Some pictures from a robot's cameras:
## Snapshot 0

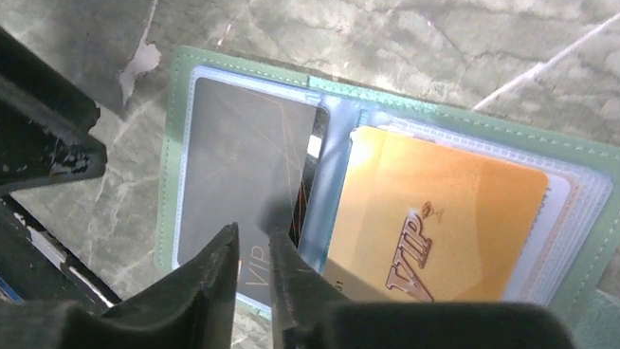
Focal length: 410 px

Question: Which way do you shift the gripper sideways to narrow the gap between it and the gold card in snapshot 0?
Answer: right

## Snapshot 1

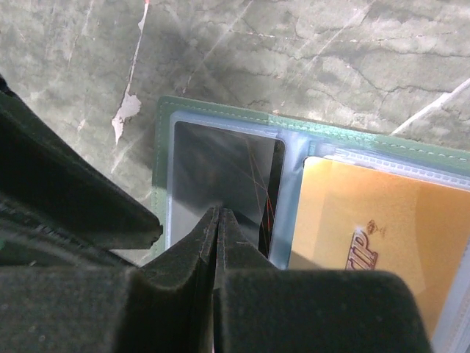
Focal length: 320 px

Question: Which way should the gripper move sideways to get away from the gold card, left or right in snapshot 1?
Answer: left

